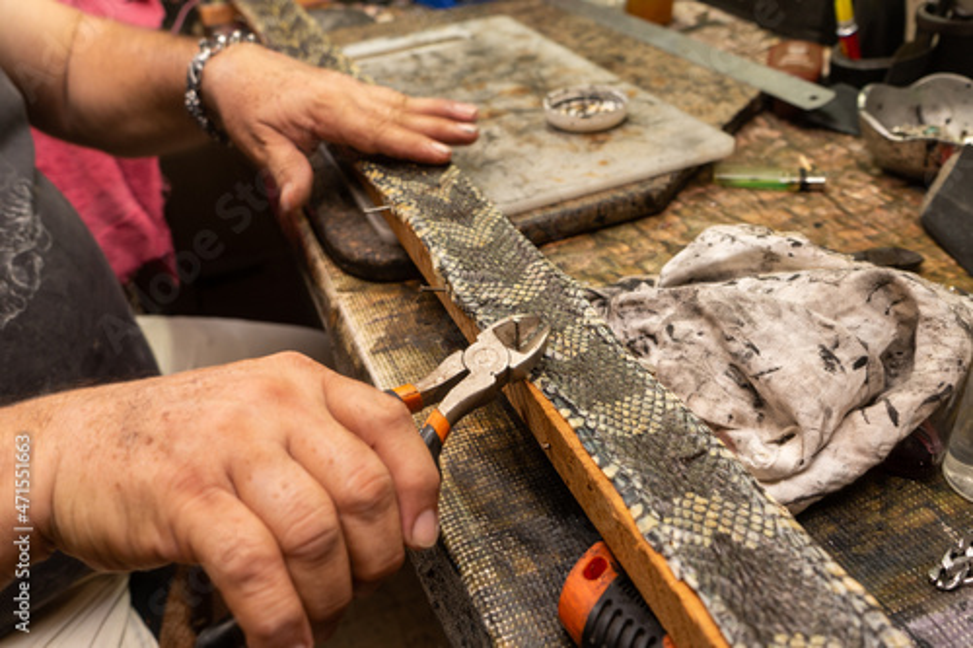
Question: To pick up the silver bracelet at pixel x=197, y=80, how wide is it across, in millimeters? Use a full sentence.
Answer: For the silver bracelet at pixel x=197, y=80, the width is 11 mm.

Question: Sanity check: how long is the silver bracelet at pixel x=197, y=80 really, in millimeters? Use a full sentence.
Answer: A ruler laid along the silver bracelet at pixel x=197, y=80 would read about 64 mm.

Question: Please tell me the depth of the silver bracelet at pixel x=197, y=80 as seen from the camera. Use millimeters. Use a full sentence.
Answer: In this image, the depth of the silver bracelet at pixel x=197, y=80 is roughly 606 mm.

